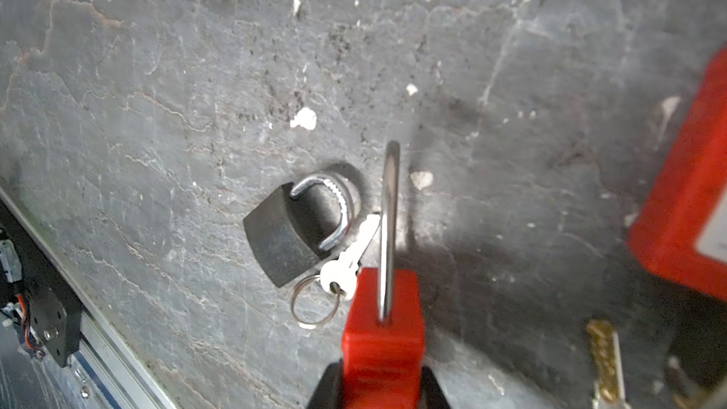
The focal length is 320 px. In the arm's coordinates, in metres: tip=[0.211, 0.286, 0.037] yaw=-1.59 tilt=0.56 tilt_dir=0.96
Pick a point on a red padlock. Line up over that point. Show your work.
Red padlock: pixel (384, 331)
Where the gripper would land: (376, 380)
Error right in the image ≈ 0.007 m
Error up in the image ≈ 0.021 m
Image right, in the arm's axes = (cos(yaw), sin(yaw)) = (cos(-1.59), sin(-1.59)) = (-0.019, -1.000)
Image up, in the arm's axes = (-sin(yaw), cos(yaw)) = (1.000, -0.019)
Move = error right · image right + error up · image up = 0.007 · (-0.019, -1.000) + 0.021 · (1.000, -0.019) = (0.021, -0.007) m
Goal = tip + move = (0.211, 0.286) + (0.021, -0.007) = (0.232, 0.279) m
Length of the move = √(0.021² + (-0.007)²) = 0.022 m
Lined up before moving (within 0.02 m)? 0.022 ≥ 0.02, so no
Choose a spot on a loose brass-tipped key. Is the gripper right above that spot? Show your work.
Loose brass-tipped key: pixel (607, 405)
Where the gripper would land: (376, 380)
Error right in the image ≈ 0.060 m
Error up in the image ≈ -0.006 m
Image right, in the arm's axes = (cos(yaw), sin(yaw)) = (cos(-1.59), sin(-1.59)) = (-0.019, -1.000)
Image up, in the arm's axes = (-sin(yaw), cos(yaw)) = (1.000, -0.019)
Move = error right · image right + error up · image up = 0.060 · (-0.019, -1.000) + (-0.006) · (1.000, -0.019) = (-0.007, -0.060) m
Goal = tip + move = (0.211, 0.286) + (-0.007, -0.060) = (0.204, 0.226) m
Length of the move = √((-0.007)² + (-0.060)²) = 0.060 m
Lined up (within 0.02 m)? 0.060 ≥ 0.02, so no
